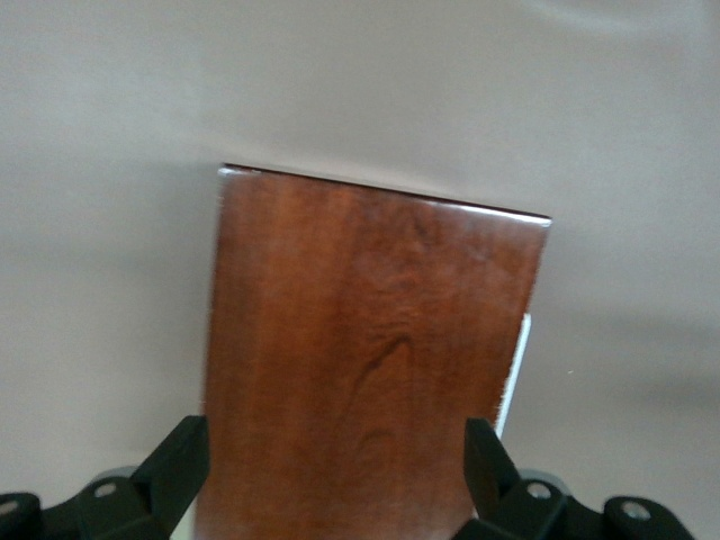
Out of point (147, 351) and point (241, 286), the one further from the camera is point (147, 351).
Out of point (569, 140) and point (442, 234), the one further from the camera is point (569, 140).
Out of point (232, 60) and point (420, 336), the one further from the camera is point (232, 60).
Point (659, 371) sits 638 mm from the camera.
Straight-line distance, point (569, 140) to point (659, 371): 371 mm.
Point (147, 351) lies at a distance from point (420, 336) of about 386 mm.
From point (232, 60) to point (241, 286) it is 299 mm.
